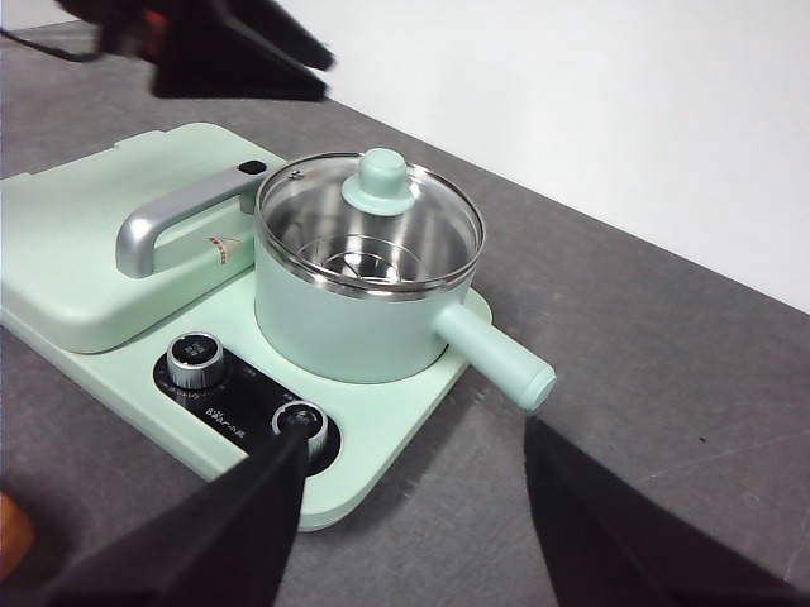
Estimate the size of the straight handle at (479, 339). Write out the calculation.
Physical span ≈ 8.4 cm
Opposite edges: (443, 309), (545, 395)
Span in pixels = √((545 - 443)² + (395 - 309)²) = 133 px
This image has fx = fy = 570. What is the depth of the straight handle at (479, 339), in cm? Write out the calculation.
Depth = focal length · physical span / span in pixels = 570 · 8.4 / 133 = 36.0 cm
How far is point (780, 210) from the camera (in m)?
0.644
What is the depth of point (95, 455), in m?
0.376
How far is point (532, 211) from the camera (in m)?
0.731
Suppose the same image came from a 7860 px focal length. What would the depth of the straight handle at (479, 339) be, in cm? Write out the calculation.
Depth = focal length · physical span / span in pixels = 7860 · 8.4 / 133 = 496.4 cm
